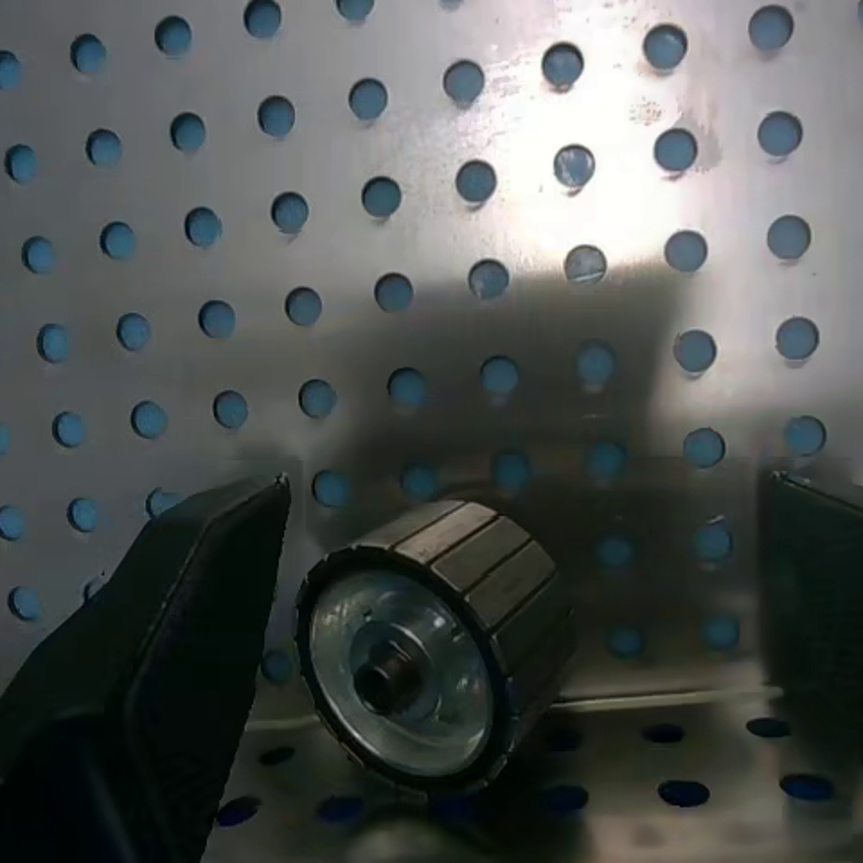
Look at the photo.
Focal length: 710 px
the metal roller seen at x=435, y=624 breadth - 39 millimeters.
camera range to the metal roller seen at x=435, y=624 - 90 millimeters.
